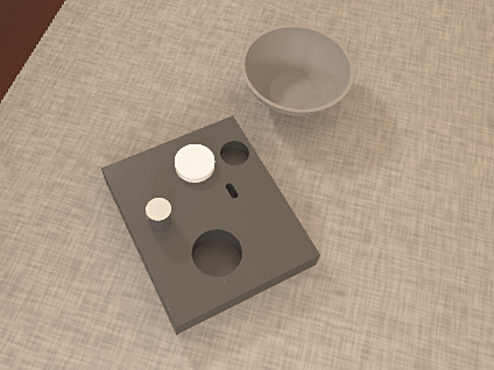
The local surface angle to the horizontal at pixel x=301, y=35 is 65 deg.
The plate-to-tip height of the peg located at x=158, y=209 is 1 inch.
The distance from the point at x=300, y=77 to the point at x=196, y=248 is 10 inches.
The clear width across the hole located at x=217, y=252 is 2 inches.
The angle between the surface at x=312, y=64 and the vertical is 41 deg.
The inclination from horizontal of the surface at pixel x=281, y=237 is 0 deg.
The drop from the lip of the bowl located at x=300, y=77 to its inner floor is 2 inches.
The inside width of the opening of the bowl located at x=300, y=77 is 5 inches.
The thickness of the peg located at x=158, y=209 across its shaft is 1 inch.
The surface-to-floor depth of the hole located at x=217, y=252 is 1 inch.
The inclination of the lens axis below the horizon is 61 deg.
